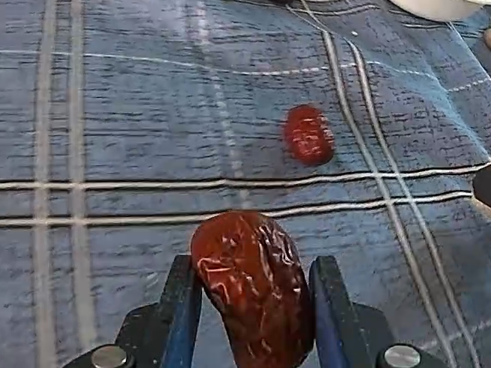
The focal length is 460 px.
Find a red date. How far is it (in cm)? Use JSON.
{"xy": [247, 261], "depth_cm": 10.8}
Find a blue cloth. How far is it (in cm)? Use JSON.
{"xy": [18, 120], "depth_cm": 17.9}
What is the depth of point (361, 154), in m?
0.229
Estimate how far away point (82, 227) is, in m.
0.162
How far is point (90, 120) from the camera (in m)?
0.191
